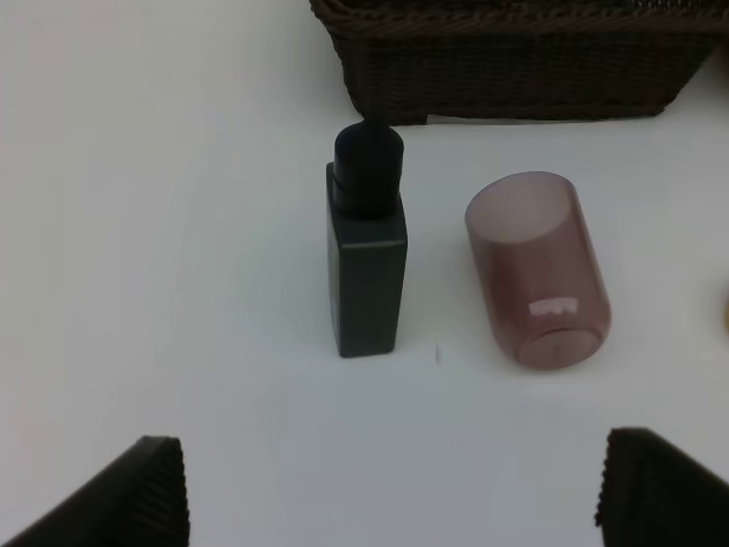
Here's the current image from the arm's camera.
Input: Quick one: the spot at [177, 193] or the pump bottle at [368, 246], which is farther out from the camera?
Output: the spot at [177, 193]
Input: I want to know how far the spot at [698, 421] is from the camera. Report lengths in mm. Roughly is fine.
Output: approximately 395 millimetres
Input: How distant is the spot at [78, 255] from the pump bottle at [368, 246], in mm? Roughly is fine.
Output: approximately 228 millimetres
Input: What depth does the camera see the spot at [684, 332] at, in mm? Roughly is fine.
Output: approximately 432 millimetres
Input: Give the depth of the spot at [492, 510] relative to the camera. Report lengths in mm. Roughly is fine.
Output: approximately 362 millimetres
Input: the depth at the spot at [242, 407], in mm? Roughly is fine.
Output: approximately 395 millimetres
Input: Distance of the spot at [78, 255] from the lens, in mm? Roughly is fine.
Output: approximately 459 millimetres
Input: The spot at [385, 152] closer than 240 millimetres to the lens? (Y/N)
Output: N
